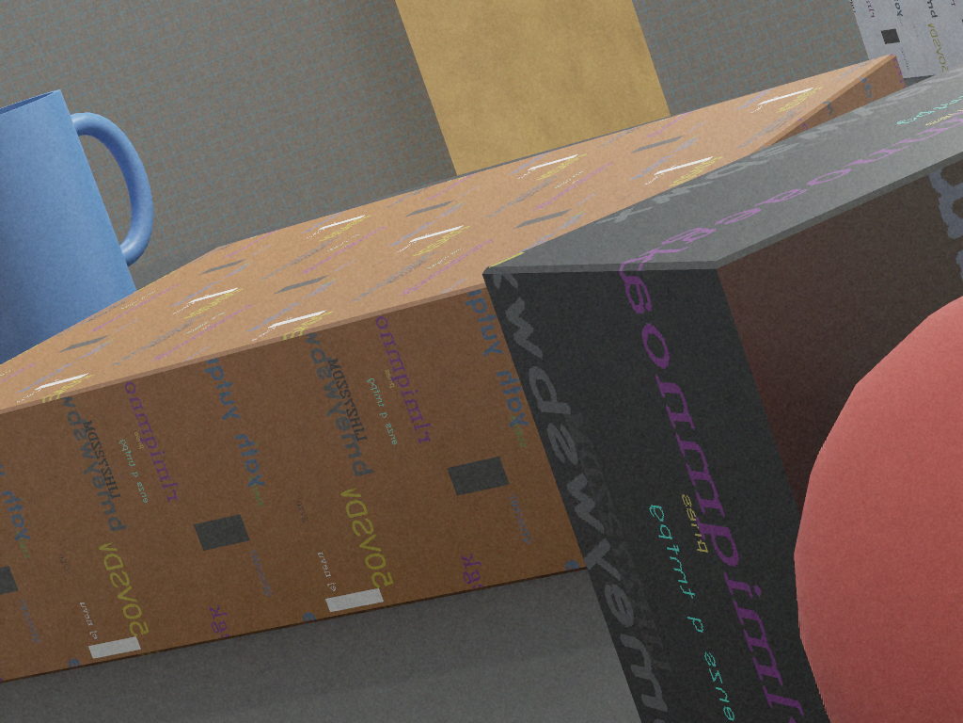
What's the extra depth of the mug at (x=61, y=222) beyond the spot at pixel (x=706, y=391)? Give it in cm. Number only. 77.0
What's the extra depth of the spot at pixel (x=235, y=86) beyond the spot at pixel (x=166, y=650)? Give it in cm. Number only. 246.8
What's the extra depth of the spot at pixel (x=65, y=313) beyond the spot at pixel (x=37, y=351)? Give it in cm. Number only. 46.0
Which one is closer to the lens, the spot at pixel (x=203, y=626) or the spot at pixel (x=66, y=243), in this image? spot at pixel (x=203, y=626)
